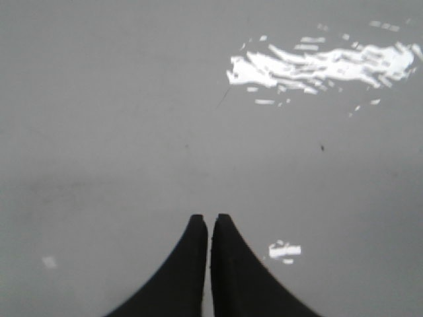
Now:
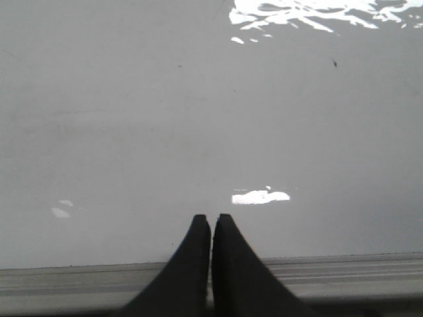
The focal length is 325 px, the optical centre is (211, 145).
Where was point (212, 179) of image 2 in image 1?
hidden
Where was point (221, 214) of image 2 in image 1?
on the gripper
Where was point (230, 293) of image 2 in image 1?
on the gripper
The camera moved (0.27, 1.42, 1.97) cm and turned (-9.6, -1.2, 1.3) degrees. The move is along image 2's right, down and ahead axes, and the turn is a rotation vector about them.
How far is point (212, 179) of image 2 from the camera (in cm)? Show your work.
Same point in image 1: hidden, so can't triangulate
Depth ≈ 16.0 cm
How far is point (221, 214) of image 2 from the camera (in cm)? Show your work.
Same point in image 1: it moves with the camera, so can't triangulate
Depth ≈ 11.0 cm
